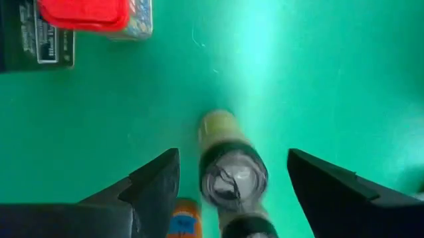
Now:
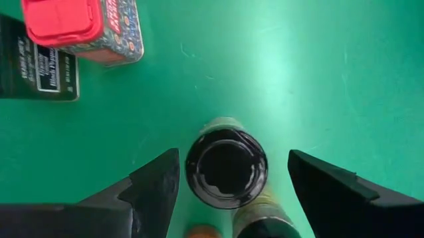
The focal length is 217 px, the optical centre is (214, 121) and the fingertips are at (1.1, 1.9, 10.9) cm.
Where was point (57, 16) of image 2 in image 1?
[79, 2]
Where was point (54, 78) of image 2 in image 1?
[53, 47]
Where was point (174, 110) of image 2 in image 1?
[174, 96]
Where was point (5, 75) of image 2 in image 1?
[8, 48]
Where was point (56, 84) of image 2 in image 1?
[54, 54]
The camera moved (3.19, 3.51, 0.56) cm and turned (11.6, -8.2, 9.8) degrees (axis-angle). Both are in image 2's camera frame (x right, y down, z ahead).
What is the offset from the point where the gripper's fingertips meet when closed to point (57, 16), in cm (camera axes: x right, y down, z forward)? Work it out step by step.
Match in image 1: (79, 2)
Lens distortion: small
Without the rotation = (79, 2) rotated by (-11.6, 8.2, -9.8) degrees = (114, 78)
Disparity in y = 78 - 16 = 62 px
Pixels from centre = 78 - 121 = -43 px
Depth = (focal length × move down - pixels from centre × move ahead) / disparity = (217 × 3.51 - (-43) × 0.56) / 62 = (761.67 - (-24.08)) / 62 = 785.75 / 62 = 12.7 cm
Right of the camera = (x - centre x) × depth / focal length = (57 - 214) × 12.7 / 217 = -9.2 cm
Down from the camera = (y - centre y) × depth / focal length = (16 - 121) × 12.7 / 217 = -6.1 cm
From the fingertips = (right, down, depth) - fingertips = (-9.2, -6.1, 12.7) - (1.1, 1.9, 10.9) = (-10.3, -8.0, 1.8) cm
Would closing now pinch that exact spot? no
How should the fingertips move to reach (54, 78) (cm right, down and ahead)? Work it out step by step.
Match in image 1: (53, 47)
Lens distortion: small
Without the rotation = (53, 47) rotated by (-11.6, 8.2, -9.8) degrees = (96, 120)
Disparity in x = 96 - 54 = 42 px
Pixels from centre = 96 - 214 = -118 px
Depth = (focal length × move right - pixels from centre × move ahead) / disparity = (217 × 3.19 - (-118) × 0.56) / 42 = (692.23 - (-66.08)) / 42 = 758.31 / 42 = 18.1 cm
Right of the camera = (x - centre x) × depth / focal length = (54 - 214) × 18.1 / 217 = -13.3 cm
Down from the camera = (y - centre y) × depth / focal length = (78 - 121) × 18.1 / 217 = -3.6 cm
From the fingertips = (right, down, depth) - fingertips = (-13.3, -3.6, 18.1) - (1.1, 1.9, 10.9) = (-14.4, -5.5, 7.2) cm
Would closing now pinch that exact spot? no
